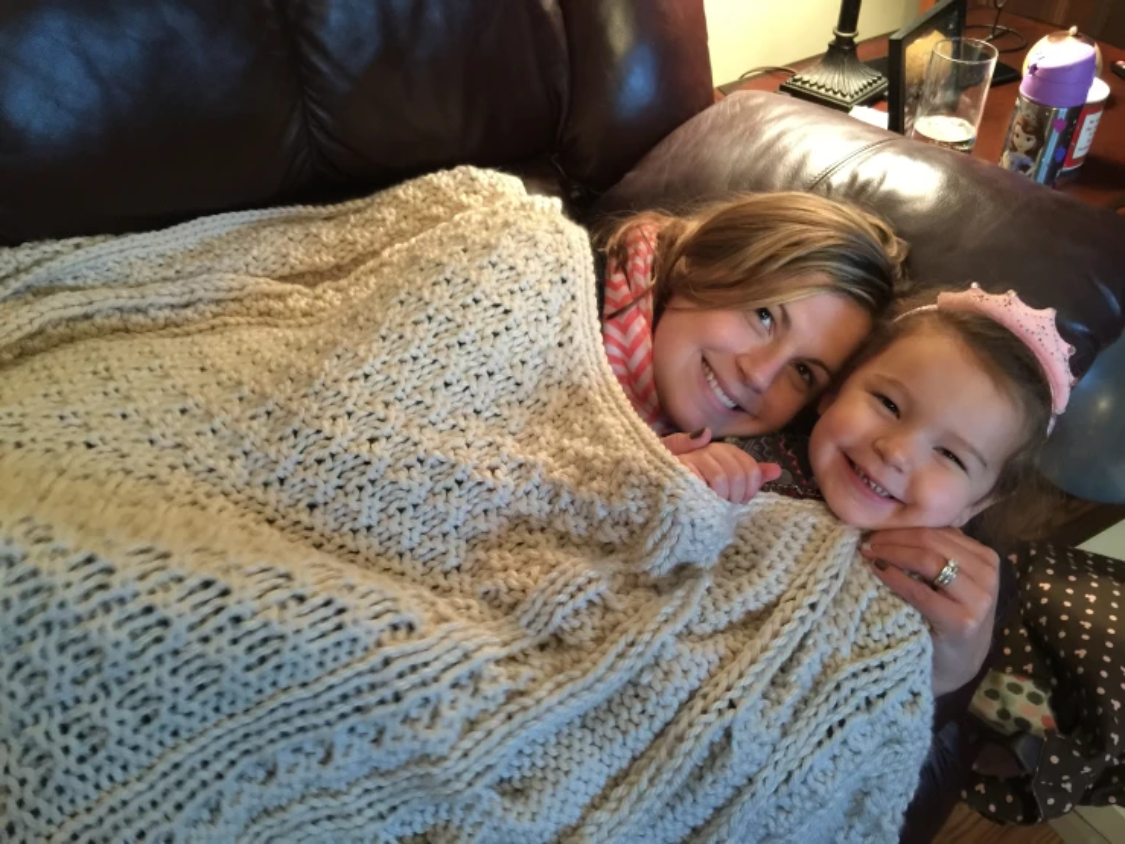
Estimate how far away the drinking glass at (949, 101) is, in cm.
158.2
